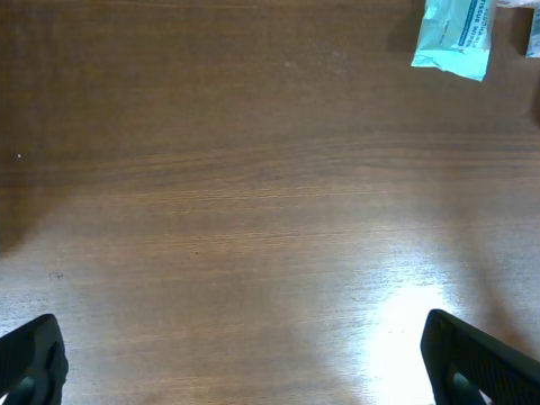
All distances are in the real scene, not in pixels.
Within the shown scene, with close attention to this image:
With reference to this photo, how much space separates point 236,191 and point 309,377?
23.8 cm

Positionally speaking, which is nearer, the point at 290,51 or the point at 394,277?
the point at 290,51

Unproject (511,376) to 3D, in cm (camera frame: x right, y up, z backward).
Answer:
(4.3, -3.1, -6.8)

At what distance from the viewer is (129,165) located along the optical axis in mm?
362

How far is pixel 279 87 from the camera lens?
14.63 inches

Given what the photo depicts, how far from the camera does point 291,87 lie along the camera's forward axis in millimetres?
374

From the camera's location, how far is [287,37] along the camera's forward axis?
36.5cm

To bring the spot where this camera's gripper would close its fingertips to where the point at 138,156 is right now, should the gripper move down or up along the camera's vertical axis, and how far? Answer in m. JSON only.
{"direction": "up", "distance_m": 0.080}

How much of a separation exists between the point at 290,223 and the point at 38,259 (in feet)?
0.878

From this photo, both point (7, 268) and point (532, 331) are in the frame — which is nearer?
point (7, 268)

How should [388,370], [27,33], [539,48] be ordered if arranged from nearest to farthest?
[27,33] < [539,48] < [388,370]

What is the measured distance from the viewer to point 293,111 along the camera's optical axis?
37.8 centimetres

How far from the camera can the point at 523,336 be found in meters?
0.469

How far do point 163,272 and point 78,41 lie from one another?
24.5 centimetres

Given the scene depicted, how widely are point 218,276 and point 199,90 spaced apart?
196 mm

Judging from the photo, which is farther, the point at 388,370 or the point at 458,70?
the point at 388,370

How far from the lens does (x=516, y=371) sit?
6.7cm

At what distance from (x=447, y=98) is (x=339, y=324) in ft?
0.906

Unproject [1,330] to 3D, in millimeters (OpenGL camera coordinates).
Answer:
(-288, -137, -369)

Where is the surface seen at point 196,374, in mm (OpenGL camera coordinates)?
(-85, -197, -412)

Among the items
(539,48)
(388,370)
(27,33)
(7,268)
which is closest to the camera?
(27,33)

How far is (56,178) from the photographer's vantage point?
35.3 cm

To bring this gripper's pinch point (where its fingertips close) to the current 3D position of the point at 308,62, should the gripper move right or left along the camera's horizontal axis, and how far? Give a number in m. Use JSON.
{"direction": "right", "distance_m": 0.046}

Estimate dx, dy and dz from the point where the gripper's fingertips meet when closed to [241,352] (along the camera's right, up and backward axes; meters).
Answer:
(-0.026, -0.138, -0.320)

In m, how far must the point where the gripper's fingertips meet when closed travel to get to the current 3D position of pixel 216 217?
0.294

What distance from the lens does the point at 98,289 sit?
37.8 cm

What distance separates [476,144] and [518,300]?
0.202 meters
